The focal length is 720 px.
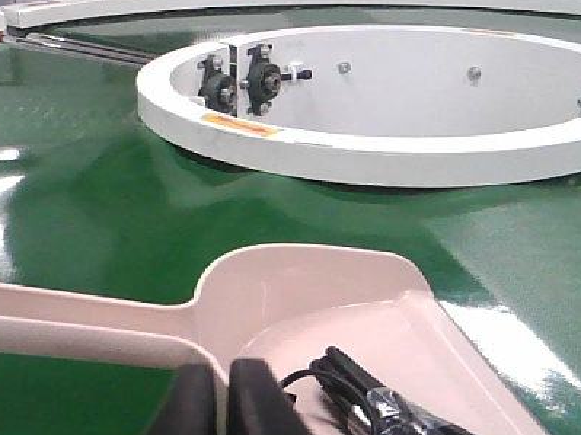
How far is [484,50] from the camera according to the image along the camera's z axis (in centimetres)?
110.2

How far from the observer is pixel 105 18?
1.462 metres

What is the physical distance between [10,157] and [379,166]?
1.145 feet

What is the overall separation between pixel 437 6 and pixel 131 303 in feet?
4.831

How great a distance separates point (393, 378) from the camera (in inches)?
14.88

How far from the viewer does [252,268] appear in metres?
0.392

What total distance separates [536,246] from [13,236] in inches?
14.96

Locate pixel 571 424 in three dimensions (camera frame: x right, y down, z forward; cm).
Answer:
(13.3, 9.9, 35.9)

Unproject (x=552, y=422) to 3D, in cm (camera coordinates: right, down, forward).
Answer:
(12.5, 9.9, 36.0)

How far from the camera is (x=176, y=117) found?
0.686 meters

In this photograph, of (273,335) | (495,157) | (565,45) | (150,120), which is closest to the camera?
(273,335)

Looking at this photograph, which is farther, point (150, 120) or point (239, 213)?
point (150, 120)

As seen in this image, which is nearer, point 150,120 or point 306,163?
point 306,163

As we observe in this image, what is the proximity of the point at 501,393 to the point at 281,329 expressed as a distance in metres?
0.119

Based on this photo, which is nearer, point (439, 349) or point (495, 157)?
point (439, 349)

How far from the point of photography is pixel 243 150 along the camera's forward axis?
64.4 centimetres

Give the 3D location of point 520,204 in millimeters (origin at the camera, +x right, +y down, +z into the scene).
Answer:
(182, -10, 599)

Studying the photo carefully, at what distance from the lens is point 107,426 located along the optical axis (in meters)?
0.334

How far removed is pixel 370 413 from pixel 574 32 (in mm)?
1230

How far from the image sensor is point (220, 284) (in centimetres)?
36.3

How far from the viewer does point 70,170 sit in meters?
0.646

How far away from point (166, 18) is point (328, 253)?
1177 mm

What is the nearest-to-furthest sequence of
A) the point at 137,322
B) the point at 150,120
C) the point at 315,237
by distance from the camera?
the point at 137,322
the point at 315,237
the point at 150,120
